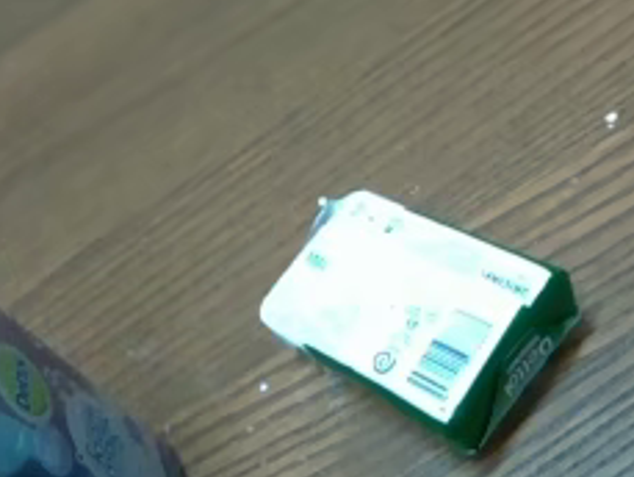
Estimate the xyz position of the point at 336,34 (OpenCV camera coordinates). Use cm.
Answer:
(1.0, -9.8, 42.9)

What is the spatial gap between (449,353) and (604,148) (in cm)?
10.5

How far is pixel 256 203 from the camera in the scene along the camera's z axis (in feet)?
1.237

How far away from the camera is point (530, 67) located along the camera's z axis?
0.348 meters

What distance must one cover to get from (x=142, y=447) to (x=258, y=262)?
3.89 inches

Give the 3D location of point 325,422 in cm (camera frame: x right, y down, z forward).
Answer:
(0.3, 5.8, 29.0)

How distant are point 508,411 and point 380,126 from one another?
0.490 feet

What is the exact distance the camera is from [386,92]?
382 millimetres

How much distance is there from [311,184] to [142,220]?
3.41 inches

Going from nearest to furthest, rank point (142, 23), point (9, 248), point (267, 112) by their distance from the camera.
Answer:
point (267, 112)
point (9, 248)
point (142, 23)

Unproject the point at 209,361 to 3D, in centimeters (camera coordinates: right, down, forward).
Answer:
(-3.8, 4.4, 33.2)

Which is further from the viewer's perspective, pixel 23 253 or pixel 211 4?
pixel 211 4

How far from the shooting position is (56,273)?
414mm

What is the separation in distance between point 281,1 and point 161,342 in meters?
0.211

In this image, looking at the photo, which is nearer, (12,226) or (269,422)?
(269,422)

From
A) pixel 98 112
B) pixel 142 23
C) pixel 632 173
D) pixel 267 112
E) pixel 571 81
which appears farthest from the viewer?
pixel 142 23

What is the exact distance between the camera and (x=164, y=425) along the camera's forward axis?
0.323 m

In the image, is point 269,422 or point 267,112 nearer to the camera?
point 269,422

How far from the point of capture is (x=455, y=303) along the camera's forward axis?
25.6 centimetres

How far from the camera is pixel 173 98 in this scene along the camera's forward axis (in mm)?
466

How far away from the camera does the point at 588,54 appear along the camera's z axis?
0.336m

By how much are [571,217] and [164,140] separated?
8.74 inches

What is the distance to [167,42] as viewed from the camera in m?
0.508
